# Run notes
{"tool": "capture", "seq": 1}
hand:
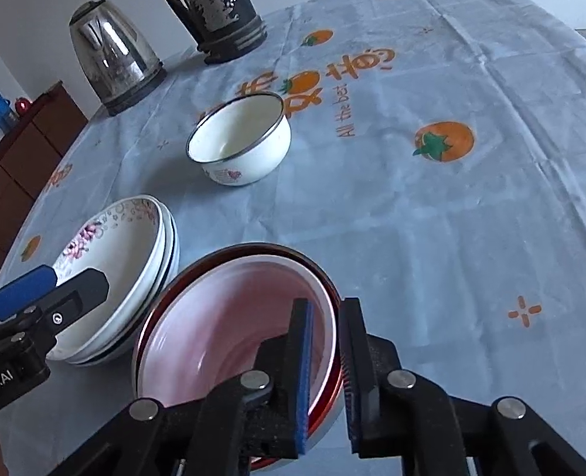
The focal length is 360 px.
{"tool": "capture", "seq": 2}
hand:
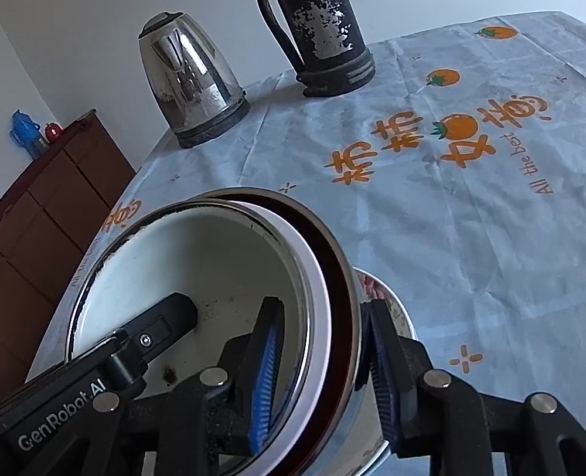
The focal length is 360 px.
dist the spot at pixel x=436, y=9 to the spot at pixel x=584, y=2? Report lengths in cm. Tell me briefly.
Best guess: 90.3 centimetres.
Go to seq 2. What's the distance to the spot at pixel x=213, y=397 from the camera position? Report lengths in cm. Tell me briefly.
I'd estimate 7.6 centimetres.
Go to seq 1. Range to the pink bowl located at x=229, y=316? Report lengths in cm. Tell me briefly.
I'd say 21.1 centimetres.
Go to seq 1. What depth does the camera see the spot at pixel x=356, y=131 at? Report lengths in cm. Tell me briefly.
Maybe 33.5 centimetres.
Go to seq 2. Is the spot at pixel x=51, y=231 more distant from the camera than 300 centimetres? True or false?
False.
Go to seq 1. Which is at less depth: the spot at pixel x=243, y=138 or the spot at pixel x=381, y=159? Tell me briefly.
The spot at pixel x=381, y=159 is closer to the camera.
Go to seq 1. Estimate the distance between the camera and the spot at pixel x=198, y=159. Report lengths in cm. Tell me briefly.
33.8 centimetres from the camera.
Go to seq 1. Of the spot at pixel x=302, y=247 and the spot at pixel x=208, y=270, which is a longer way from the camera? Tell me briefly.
The spot at pixel x=302, y=247, I'd say.
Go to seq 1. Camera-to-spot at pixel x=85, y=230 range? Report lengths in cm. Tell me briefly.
The depth is 34.3 centimetres.
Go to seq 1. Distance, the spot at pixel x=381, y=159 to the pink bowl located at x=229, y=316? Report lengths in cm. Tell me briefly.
Around 18.4 centimetres, point to point.
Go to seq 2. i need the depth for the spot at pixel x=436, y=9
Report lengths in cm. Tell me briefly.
Looks like 142.5 centimetres.
